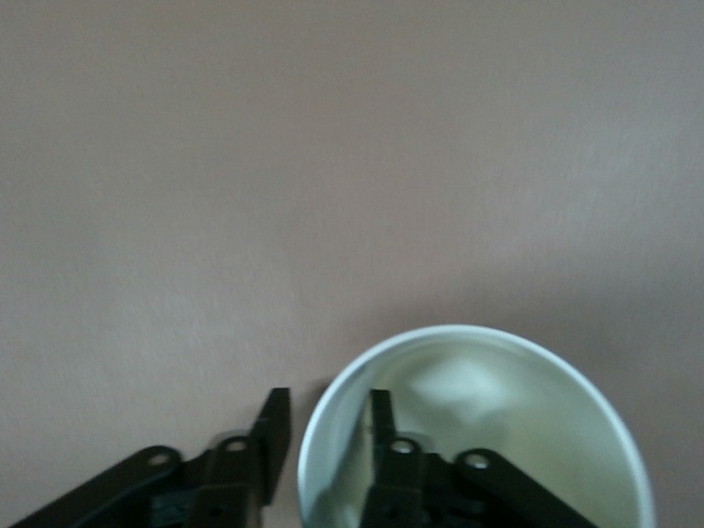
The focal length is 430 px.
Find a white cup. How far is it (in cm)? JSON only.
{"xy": [470, 387], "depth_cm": 16.3}
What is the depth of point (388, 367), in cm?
16.3
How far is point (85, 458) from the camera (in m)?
0.184
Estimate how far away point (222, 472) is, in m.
0.109
